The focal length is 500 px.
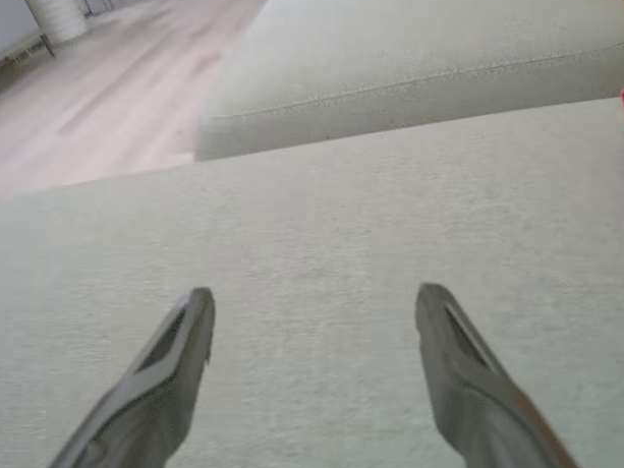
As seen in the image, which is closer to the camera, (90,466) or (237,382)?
(90,466)

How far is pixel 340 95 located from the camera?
1.897 ft

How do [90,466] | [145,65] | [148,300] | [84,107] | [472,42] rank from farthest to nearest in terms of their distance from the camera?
[145,65]
[84,107]
[472,42]
[148,300]
[90,466]

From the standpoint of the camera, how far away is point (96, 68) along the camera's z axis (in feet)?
8.027

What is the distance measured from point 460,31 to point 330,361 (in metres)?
0.494

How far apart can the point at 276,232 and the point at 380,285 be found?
0.083m

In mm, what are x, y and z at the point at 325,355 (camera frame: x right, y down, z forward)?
(6, 53, 213)

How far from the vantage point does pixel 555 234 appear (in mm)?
241

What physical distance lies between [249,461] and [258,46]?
647 millimetres

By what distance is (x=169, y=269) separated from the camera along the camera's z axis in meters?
0.293

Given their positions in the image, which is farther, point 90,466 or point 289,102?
point 289,102

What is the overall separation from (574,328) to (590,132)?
171 millimetres

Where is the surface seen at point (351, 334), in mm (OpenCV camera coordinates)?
(17, 44, 219)

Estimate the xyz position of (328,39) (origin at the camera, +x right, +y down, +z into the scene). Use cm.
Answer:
(2.0, -24.8, 65.3)

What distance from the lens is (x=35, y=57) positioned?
121.45 inches

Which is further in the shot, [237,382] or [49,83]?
[49,83]

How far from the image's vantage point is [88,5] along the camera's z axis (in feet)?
12.627

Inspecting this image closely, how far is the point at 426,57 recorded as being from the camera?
0.566 m

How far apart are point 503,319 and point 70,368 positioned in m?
0.208

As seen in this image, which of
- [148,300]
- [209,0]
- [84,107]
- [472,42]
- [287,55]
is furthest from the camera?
[209,0]

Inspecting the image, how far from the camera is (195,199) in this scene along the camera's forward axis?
1.185ft

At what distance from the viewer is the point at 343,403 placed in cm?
19.4

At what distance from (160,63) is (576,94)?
2.040m
